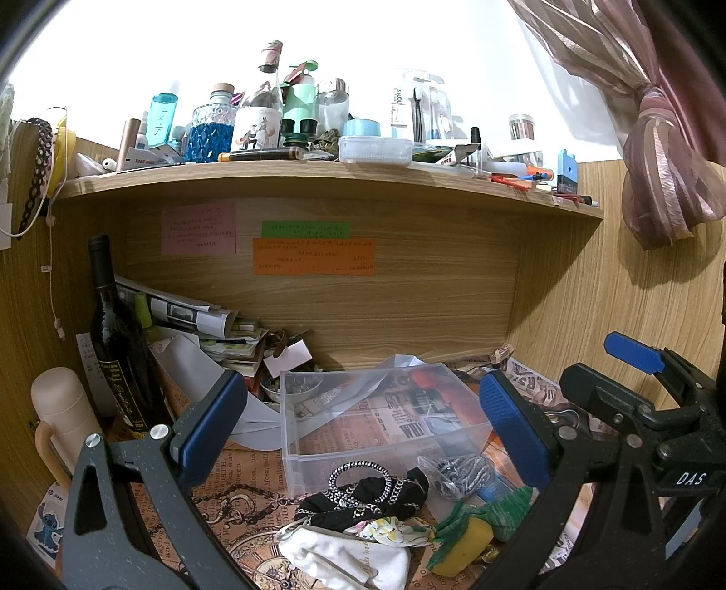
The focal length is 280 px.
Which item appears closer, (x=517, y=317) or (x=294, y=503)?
(x=294, y=503)

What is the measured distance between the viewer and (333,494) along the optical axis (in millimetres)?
230

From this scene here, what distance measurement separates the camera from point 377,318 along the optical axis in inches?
19.99

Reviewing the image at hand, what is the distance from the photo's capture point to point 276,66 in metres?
0.230

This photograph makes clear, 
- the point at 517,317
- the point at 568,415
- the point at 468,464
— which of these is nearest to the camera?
the point at 468,464

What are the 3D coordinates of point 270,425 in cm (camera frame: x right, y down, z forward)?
(-13.3, 19.1, 35.5)

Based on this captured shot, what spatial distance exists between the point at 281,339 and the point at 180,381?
6.62 inches

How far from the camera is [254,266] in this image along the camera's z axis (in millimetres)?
441

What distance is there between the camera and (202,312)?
0.316 metres

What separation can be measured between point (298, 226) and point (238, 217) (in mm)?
104

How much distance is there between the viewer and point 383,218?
46.2 cm

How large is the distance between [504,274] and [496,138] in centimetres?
29.9

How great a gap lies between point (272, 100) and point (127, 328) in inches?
11.61

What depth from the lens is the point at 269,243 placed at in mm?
437

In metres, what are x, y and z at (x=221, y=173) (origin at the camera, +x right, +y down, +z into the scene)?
(-0.125, -0.106, 0.207)

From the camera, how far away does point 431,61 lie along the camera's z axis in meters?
0.417

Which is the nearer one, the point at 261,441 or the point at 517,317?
the point at 261,441

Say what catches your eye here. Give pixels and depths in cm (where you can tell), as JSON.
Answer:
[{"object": "floral scrunchie", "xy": [390, 531], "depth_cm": 15.8}, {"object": "cream flask", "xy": [63, 413]}, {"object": "curtain", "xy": [657, 136]}, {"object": "white cloth", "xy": [340, 558]}, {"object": "shelf", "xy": [317, 181]}, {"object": "beaded ring", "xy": [363, 492]}]
